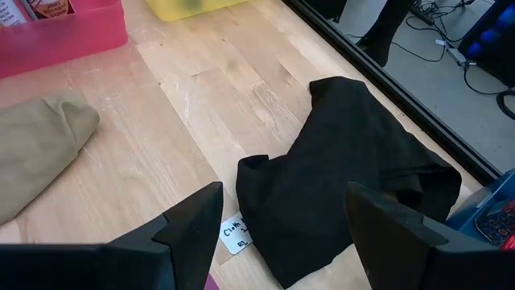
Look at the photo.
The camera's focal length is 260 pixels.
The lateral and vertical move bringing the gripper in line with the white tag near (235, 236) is 3.7 centimeters left and 13.3 centimeters down.
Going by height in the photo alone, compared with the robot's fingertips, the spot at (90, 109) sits higher.
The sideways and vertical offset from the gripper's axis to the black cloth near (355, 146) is 10.5 centimeters right and 5.5 centimeters down.
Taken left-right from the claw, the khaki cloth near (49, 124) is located 23.8 centimeters left.
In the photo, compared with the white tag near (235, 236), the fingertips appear higher.
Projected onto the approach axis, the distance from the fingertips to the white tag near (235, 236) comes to 13.2 centimeters.
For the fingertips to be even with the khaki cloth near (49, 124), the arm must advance 17.4 centimeters.
